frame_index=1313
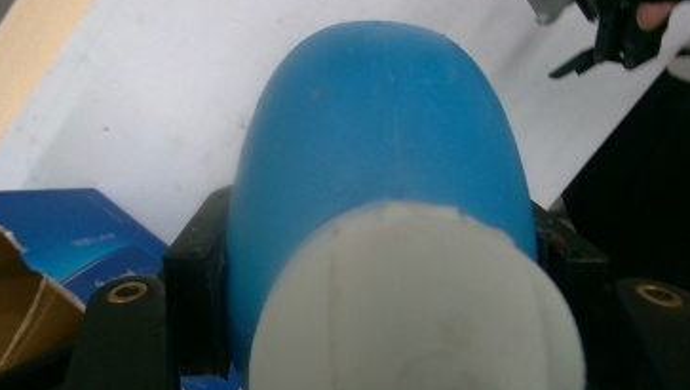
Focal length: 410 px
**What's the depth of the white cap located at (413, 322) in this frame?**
5.2 centimetres

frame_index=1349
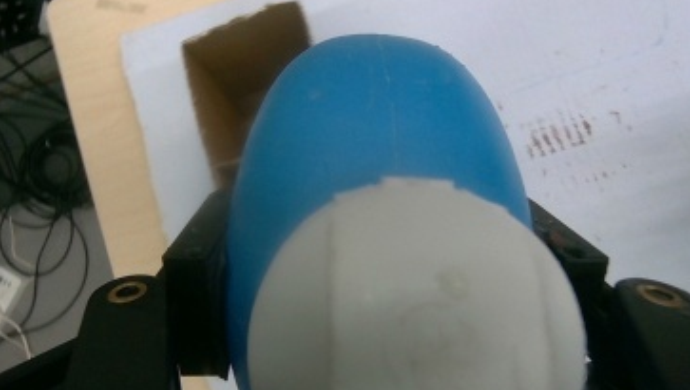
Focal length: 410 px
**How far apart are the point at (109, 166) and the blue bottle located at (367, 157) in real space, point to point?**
51.2 centimetres

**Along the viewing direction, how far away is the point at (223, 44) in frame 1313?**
41.6 centimetres

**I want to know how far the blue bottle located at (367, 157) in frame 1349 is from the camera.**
6.9 centimetres

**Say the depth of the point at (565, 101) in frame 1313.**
41.0 centimetres

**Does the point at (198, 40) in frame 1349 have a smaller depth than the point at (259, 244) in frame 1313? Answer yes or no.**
No

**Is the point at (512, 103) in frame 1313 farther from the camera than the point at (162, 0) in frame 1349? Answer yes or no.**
No

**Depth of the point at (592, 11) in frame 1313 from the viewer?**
27.1 centimetres

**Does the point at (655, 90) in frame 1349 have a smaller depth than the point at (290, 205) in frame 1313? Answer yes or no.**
No

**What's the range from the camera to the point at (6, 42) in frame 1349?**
110.1 centimetres

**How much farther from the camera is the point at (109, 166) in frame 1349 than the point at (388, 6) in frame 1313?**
8.1 centimetres

